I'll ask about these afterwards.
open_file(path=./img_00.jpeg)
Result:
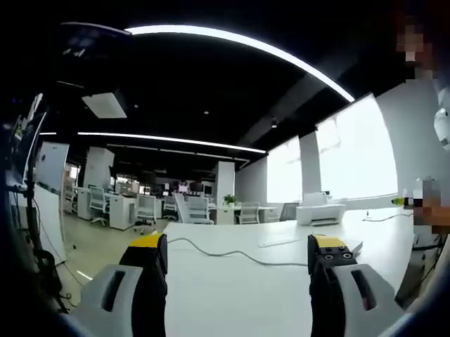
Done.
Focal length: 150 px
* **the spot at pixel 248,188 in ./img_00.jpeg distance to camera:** 6.3 meters
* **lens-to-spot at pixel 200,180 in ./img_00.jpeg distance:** 6.1 meters
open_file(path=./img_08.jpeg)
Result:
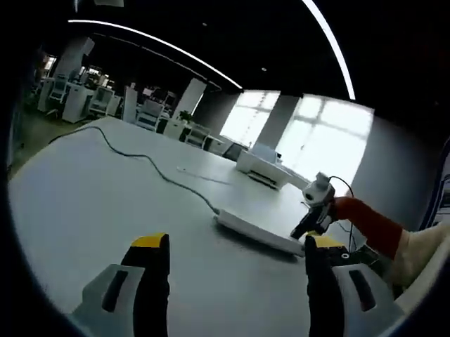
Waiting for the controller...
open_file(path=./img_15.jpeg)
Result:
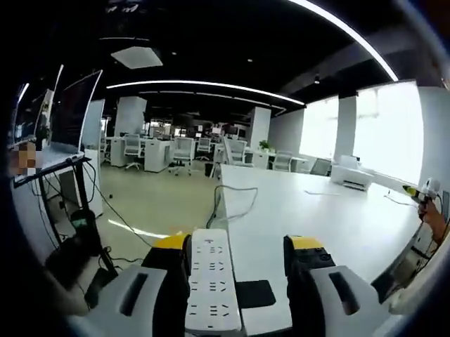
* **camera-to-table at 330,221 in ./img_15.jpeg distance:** 0.4 meters
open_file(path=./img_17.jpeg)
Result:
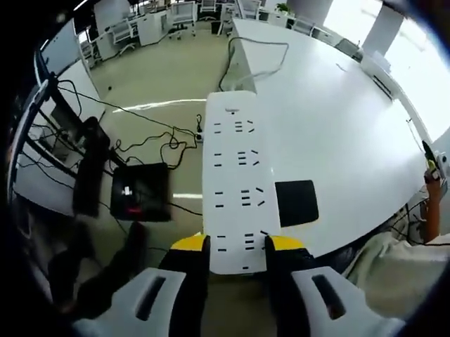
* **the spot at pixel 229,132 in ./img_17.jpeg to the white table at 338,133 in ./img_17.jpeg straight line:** 0.2 meters
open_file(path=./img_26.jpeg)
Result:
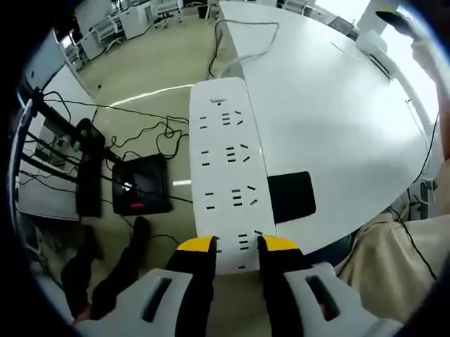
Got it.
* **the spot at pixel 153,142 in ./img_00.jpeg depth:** 4.6 meters
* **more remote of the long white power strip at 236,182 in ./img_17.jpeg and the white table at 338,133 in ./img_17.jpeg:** The white table
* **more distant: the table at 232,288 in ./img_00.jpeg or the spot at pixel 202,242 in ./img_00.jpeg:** The spot at pixel 202,242 in ./img_00.jpeg
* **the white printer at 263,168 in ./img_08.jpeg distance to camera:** 1.1 meters
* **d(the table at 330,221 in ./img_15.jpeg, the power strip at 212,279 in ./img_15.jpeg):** 0.4 meters
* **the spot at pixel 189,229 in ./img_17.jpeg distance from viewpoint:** 0.8 meters
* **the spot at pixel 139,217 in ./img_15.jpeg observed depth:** 1.3 meters
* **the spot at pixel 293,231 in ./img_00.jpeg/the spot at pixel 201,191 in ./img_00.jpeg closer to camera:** The spot at pixel 293,231 in ./img_00.jpeg
